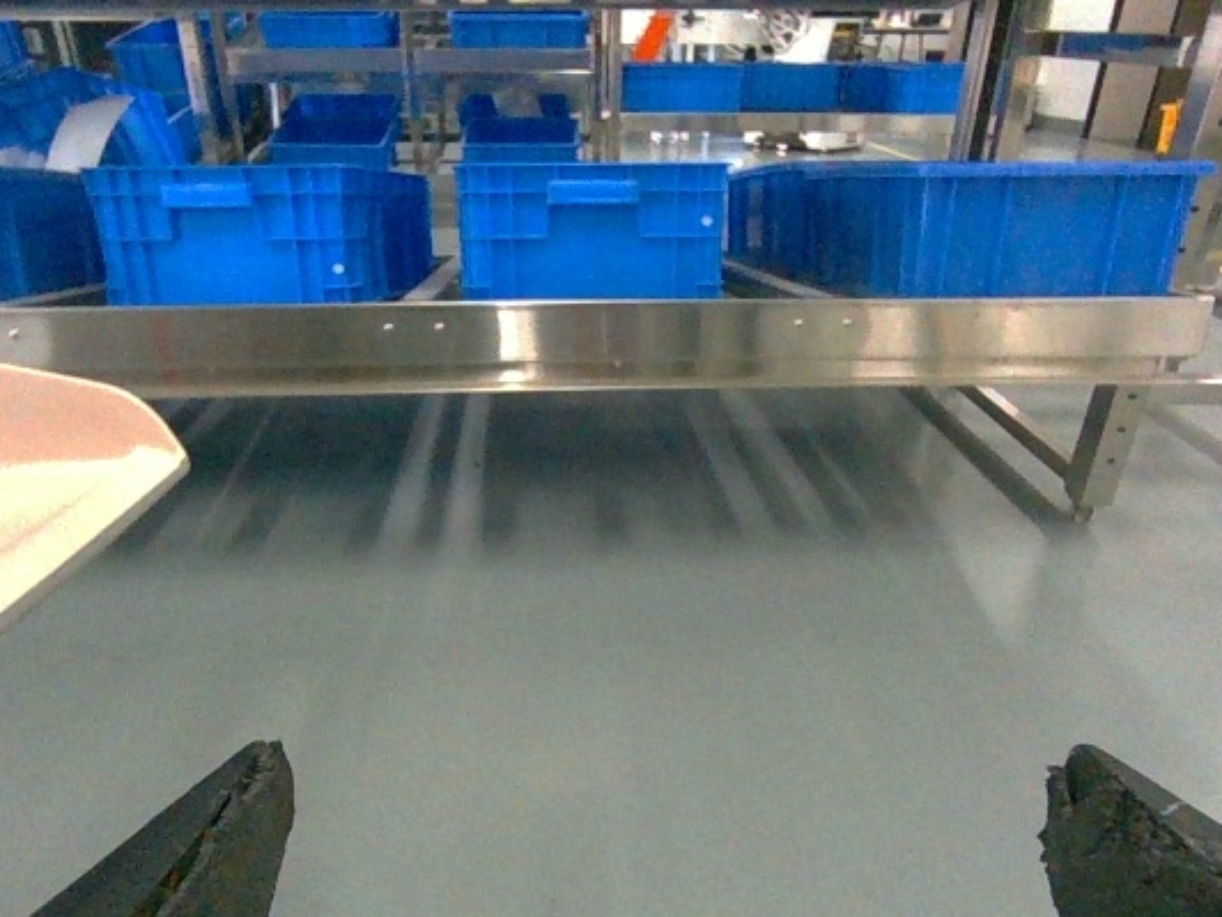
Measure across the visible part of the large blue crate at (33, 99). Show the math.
Physical span ≈ 11.2 cm
Edges: (33, 149), (34, 73)
Span in pixels = √((34 - 33)² + (149 - 73)²) = 76 px
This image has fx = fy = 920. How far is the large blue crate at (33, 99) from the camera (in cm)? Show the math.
Distance = focal length × physical span / span in pixels = 920 × 11.2 / 76 = 135.6 cm
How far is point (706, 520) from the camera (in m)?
1.394
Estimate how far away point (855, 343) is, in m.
1.088
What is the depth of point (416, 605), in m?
1.196
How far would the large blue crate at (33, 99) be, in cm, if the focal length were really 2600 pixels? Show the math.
Distance = focal length × physical span / span in pixels = 2600 × 11.2 / 76 = 383.2 cm
